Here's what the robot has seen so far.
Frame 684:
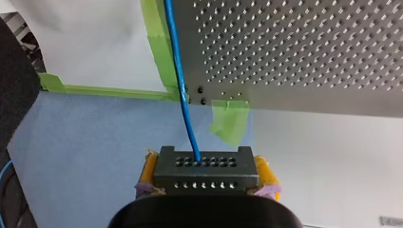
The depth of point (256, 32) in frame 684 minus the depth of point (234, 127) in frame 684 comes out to -13.1 centimetres.
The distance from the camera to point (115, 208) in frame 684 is 82.3 centimetres.
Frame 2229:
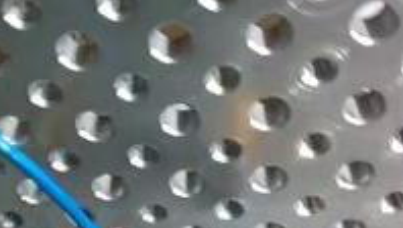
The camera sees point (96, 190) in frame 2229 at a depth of 15.7 centimetres.
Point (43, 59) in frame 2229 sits 13.2 centimetres from the camera.
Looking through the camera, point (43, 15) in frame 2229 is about 12.6 centimetres away.
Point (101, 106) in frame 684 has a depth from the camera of 69.6 centimetres.
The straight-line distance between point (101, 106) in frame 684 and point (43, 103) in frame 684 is 14.2 centimetres.
